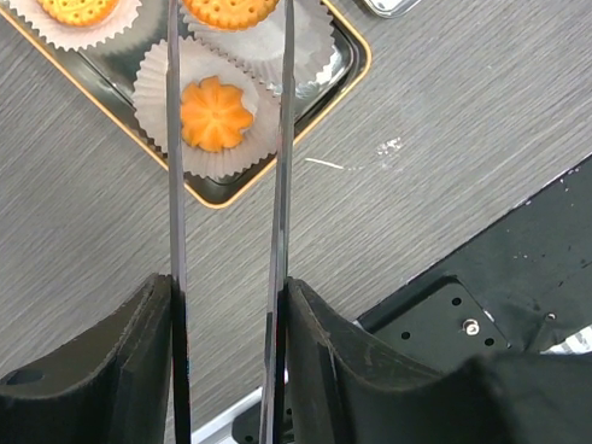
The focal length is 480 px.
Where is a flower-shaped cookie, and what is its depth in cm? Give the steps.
Position in the image: (216, 112)
Opposite edges: (217, 76), (217, 152)
Size in pixels = 152 − 76 = 76 px
Actual size ≈ 4.2 cm
Depth = focal length × actual size / size in pixels = 480 × 4.2 / 76 = 26.5 cm
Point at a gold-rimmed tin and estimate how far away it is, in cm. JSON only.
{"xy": [214, 192], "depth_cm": 29.9}
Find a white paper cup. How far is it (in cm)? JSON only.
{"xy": [317, 36], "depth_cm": 25.0}
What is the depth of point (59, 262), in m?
0.324
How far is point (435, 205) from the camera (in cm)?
29.9
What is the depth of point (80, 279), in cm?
32.7
